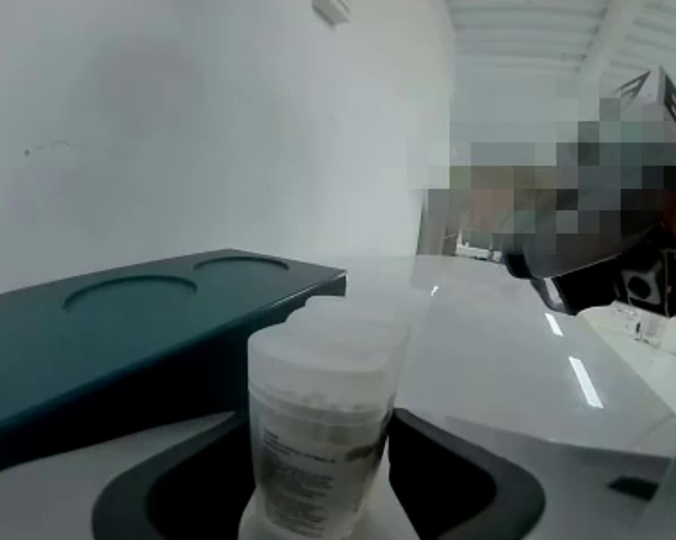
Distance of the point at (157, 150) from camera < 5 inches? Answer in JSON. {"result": false}
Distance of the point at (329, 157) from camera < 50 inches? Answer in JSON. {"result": true}
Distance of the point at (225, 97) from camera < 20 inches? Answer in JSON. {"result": true}
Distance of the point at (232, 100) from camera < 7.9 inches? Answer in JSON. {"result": false}
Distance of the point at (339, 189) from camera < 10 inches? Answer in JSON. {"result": false}
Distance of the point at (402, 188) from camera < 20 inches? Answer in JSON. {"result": false}
